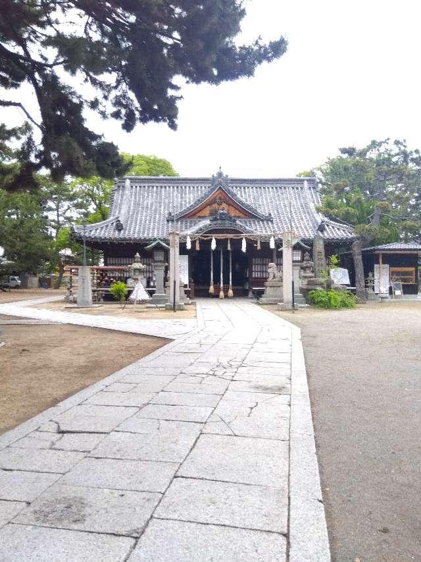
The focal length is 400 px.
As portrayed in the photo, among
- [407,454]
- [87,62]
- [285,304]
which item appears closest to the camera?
[407,454]

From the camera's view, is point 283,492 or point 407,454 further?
point 407,454

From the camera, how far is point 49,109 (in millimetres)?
6660

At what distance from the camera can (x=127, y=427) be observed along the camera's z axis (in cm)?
334

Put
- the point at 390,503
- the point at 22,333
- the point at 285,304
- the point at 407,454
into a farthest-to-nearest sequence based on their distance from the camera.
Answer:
the point at 285,304
the point at 22,333
the point at 407,454
the point at 390,503

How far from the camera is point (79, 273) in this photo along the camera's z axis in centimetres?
1620

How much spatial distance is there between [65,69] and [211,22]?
2.43m

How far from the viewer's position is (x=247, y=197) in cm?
2469

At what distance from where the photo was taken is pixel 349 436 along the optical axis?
3.29 m

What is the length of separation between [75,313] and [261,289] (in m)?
10.2

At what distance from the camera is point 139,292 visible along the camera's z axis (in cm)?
1747

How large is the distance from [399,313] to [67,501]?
524 inches

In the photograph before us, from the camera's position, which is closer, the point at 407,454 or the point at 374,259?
the point at 407,454

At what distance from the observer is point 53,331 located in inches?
377

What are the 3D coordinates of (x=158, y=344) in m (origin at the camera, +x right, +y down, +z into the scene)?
(-1.02, 1.25, 7.90)

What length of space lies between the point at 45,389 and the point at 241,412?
97.4 inches

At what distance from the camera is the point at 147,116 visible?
23.3ft

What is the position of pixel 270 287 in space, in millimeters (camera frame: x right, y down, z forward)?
(2680, 293, 17734)

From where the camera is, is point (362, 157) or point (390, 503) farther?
point (362, 157)

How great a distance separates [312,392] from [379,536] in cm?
257

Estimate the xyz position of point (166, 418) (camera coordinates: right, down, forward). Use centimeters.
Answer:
(-40, 123, 358)

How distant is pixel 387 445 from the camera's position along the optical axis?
10.2ft

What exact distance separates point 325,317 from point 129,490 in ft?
35.4
